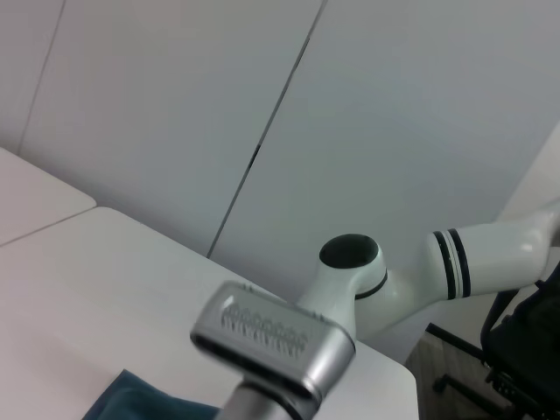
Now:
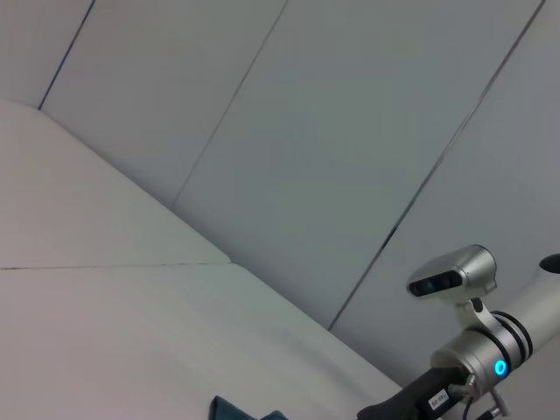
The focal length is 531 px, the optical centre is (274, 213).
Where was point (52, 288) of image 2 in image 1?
out of view
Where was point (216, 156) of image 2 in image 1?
[57, 86]
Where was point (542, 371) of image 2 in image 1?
[399, 264]
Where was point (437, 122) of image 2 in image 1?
[286, 32]
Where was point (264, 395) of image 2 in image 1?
[139, 367]
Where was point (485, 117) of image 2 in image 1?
[333, 25]
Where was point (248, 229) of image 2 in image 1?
[110, 164]
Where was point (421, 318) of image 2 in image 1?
[292, 232]
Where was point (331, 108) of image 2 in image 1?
[174, 23]
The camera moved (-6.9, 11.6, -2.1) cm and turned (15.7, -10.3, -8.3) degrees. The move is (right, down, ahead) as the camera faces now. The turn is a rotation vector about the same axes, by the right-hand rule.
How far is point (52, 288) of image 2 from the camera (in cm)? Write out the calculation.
Same point in image 1: out of view, so can't triangulate
Depth ~ 52.6 cm
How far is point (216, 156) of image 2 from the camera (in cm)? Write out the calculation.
Same point in image 1: (57, 86)
Lens distortion: small
Without the rotation = (57, 86) rotated by (-15.7, 10.3, 8.3) degrees = (175, 216)
Disparity in y = 216 - 156 = 60 px
Pixels from centre = 216 - 213 = 3 px
Depth = (focal length * move down - pixels from centre * move ahead) / disparity = (531 * 11.6 - 3 * (-2.1)) / 60 = (6159.6 - (-6.3)) / 60 = 6165.9 / 60 = 102.8 cm
